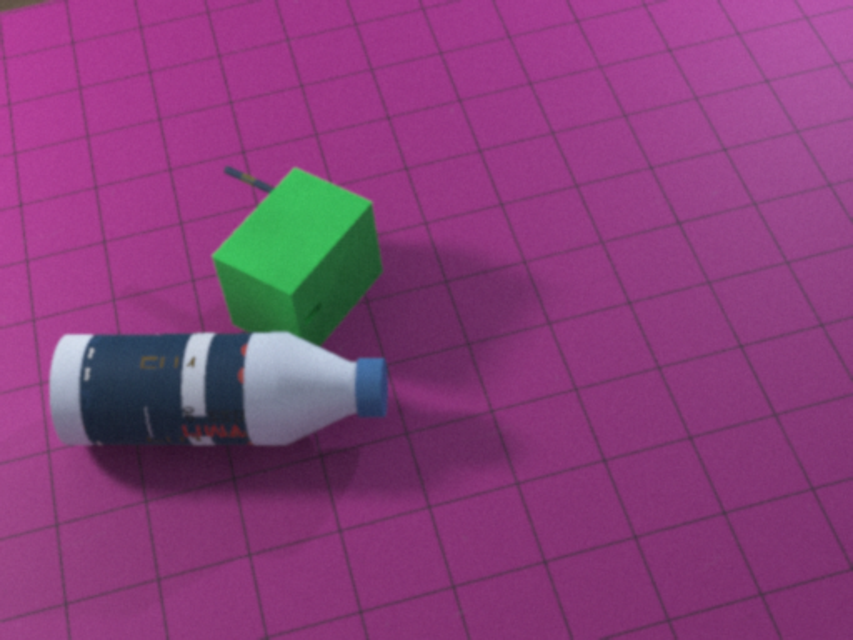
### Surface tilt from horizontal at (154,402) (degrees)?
48 deg

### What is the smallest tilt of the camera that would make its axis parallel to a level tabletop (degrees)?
52 deg

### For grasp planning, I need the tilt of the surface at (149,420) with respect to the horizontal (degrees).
69 deg

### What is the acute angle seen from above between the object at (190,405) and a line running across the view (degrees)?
3 deg

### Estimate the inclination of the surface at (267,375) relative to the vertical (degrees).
68 deg

